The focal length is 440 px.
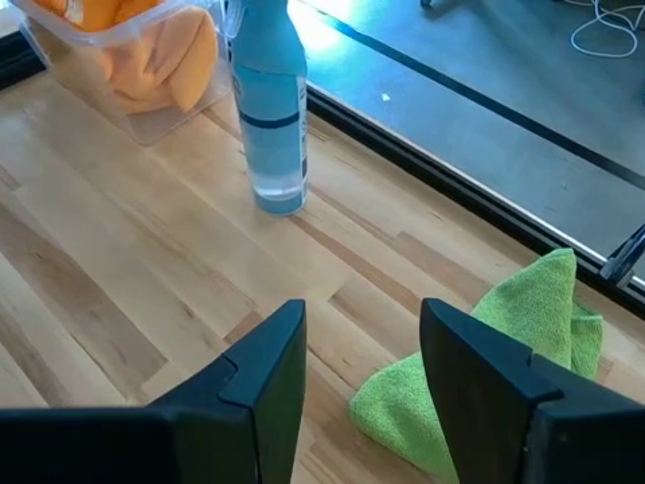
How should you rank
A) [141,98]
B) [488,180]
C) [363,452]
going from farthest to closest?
[488,180], [141,98], [363,452]

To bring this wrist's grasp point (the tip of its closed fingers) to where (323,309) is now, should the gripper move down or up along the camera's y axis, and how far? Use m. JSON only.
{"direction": "down", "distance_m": 0.044}

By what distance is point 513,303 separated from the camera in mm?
380

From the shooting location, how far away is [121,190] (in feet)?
1.58

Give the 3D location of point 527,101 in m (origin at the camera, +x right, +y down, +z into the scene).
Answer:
(0.922, -0.632, 1.945)

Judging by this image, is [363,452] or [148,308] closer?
[363,452]

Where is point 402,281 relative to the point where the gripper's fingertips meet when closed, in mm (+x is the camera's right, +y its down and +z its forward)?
(66, 20, 316)

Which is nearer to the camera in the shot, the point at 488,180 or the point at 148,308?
the point at 148,308

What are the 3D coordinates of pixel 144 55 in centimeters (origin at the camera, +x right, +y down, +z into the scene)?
(-18.3, -19.1, 44.8)

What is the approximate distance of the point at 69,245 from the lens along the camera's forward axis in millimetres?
440

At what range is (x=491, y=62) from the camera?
210.5cm

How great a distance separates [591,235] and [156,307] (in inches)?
62.27

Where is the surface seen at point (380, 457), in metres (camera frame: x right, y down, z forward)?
(0.045, 0.168, 0.337)

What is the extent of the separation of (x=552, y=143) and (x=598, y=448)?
79.77 inches

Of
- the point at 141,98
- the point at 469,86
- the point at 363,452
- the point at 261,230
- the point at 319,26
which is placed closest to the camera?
the point at 363,452

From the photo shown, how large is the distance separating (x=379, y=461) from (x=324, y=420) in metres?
0.05

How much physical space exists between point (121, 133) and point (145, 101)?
0.174 feet

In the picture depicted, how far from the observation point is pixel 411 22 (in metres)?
2.31

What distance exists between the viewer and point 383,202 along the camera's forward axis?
48.0cm

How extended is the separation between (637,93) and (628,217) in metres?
0.80

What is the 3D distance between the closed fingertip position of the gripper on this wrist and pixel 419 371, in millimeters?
276

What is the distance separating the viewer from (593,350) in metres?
0.37

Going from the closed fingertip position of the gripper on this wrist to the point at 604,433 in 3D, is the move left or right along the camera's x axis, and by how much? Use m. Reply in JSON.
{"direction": "right", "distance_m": 0.018}

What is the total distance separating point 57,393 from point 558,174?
1803 mm

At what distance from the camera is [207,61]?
51.0 centimetres

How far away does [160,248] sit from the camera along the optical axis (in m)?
0.44

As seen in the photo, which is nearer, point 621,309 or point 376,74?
point 621,309
